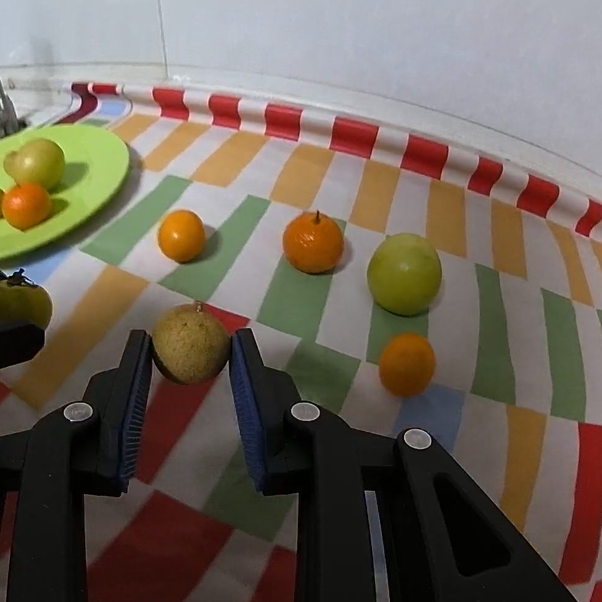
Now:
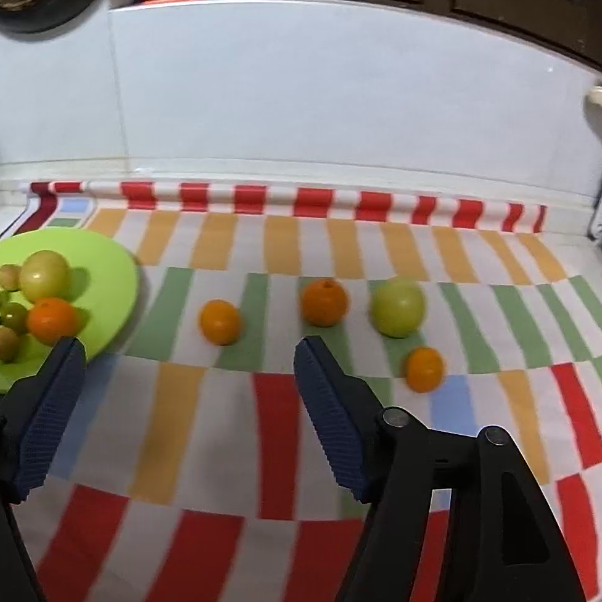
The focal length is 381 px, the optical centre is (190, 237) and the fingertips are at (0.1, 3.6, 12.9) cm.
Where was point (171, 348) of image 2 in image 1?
[127, 253]
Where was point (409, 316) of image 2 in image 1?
[408, 288]
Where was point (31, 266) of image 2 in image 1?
[25, 151]
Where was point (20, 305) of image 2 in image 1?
[0, 189]
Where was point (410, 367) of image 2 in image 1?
[387, 355]
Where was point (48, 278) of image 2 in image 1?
[37, 164]
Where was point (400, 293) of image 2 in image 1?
[405, 254]
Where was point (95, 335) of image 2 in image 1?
[56, 224]
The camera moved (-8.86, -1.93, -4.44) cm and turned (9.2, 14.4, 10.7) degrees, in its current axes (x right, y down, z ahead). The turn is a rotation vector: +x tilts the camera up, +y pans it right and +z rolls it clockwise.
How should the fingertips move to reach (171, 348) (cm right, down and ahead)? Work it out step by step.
Match in image 1: (127, 253)
Lens distortion: small
Without the rotation = (127, 253) rotated by (-9.2, -14.4, -10.7) degrees = (30, 341)
Parallax in x = 30 - 171 = -141 px
Pixels from centre = 30 - 190 = -160 px
Depth = (focal length * move right - pixels from centre * move ahead) / parallax = (381 * (-8.86) - (-160) * (-4.44)) / (-141) = (-3375.66 - 710.4) / (-141) = -4086.06 / (-141) = 29.0 cm
Right of the camera: about -1.4 cm
Down from the camera: about 8.7 cm
Offset = (right, down, depth) - fingertips = (-1.4, 8.7, 29.0) - (0.1, 3.6, 12.9) = (-1.5, 5.1, 16.1) cm
Between the fingers? no
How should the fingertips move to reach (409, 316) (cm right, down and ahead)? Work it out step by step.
Match in image 1: (408, 288)
Lens distortion: too large to triangulate
Depth by eye: about 25.6 cm
Right of the camera: about 17.1 cm
Down from the camera: about 6.1 cm
Offset = (right, down, depth) - fingertips = (17.1, 6.1, 25.6) - (0.1, 3.6, 12.9) = (17.0, 2.5, 12.7) cm
Between the fingers? no
